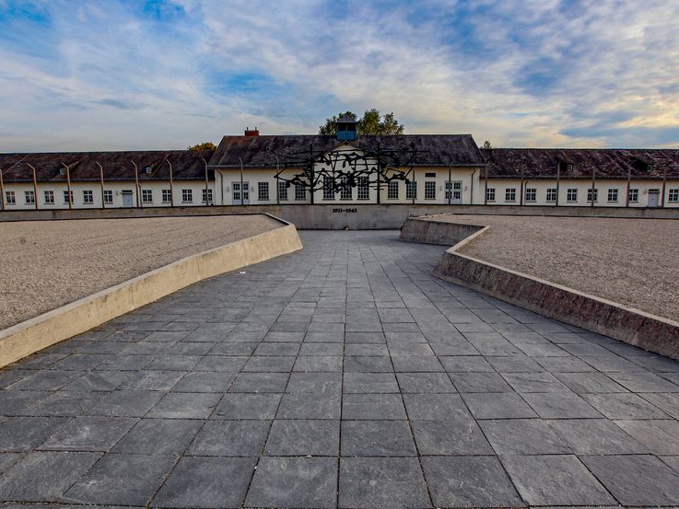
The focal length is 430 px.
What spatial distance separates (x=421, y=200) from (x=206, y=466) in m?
38.4

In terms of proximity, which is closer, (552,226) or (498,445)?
(498,445)

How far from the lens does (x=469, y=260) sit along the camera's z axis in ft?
26.2

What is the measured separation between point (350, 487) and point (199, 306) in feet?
15.2

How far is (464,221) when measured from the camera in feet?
57.9

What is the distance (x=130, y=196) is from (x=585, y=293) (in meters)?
42.6

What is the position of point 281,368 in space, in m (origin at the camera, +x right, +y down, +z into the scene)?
(-0.54, 1.07, 3.99)

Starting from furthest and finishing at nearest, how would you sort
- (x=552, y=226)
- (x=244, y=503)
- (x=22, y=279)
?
(x=552, y=226), (x=22, y=279), (x=244, y=503)

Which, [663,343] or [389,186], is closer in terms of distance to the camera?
[663,343]

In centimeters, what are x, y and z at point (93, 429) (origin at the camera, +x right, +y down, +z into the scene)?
(-168, 119, 293)

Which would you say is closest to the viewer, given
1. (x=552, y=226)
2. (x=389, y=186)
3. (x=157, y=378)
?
(x=157, y=378)

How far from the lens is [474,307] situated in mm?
6267

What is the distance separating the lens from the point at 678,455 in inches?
102

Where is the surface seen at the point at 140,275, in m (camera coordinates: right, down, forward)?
(-3.12, 0.33, 6.72)

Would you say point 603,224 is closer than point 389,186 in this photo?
Yes

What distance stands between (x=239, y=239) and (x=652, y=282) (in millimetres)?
8836

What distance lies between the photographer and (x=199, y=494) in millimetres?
2260

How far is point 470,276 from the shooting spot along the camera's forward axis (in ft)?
25.4

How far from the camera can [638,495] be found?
2240mm

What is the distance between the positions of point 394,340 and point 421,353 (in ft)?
1.63

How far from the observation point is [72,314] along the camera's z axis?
192 inches

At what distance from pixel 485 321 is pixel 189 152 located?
43.2m

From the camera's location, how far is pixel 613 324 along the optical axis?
4820 mm
